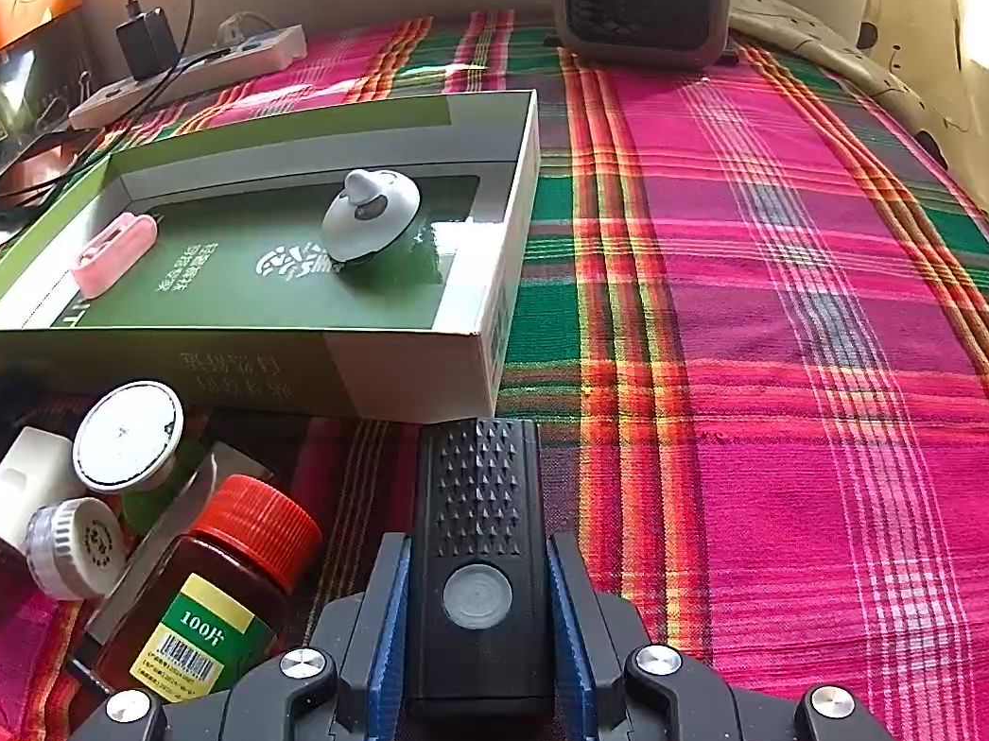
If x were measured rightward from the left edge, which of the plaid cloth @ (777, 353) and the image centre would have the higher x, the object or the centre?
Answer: the object
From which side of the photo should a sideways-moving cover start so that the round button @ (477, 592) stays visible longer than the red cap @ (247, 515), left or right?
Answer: left
